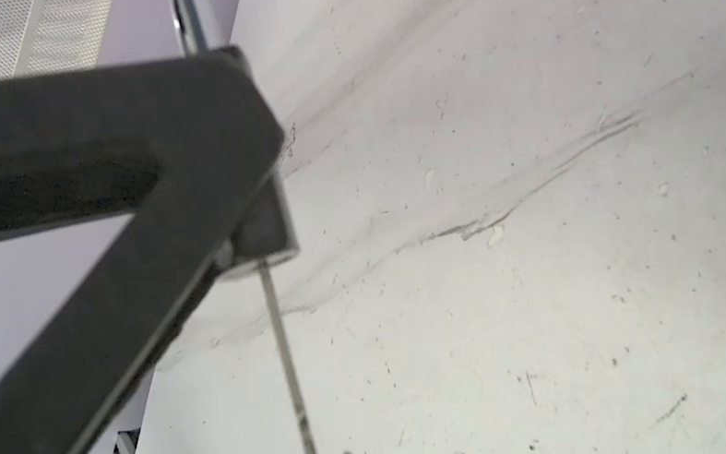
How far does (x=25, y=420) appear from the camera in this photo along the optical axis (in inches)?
2.48

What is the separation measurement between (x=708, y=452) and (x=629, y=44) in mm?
135

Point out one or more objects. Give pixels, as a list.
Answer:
- thin key (290, 372)

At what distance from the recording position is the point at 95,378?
6.7 cm

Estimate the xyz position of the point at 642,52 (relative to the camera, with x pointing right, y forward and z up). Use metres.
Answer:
(0.106, 0.238, 0.064)

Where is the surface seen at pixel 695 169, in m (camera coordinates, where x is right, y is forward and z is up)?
(0.111, 0.217, 0.020)

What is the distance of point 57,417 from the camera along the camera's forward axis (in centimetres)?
6.5

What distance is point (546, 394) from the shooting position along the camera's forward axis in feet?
0.830

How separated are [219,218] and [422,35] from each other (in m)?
0.298

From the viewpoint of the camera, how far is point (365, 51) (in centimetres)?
39.4

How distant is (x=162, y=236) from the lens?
72 mm

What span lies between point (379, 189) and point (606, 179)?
14.3 cm

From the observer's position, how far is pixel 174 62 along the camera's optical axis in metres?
0.077

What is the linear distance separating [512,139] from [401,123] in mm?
85

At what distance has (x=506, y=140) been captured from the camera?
0.286 meters
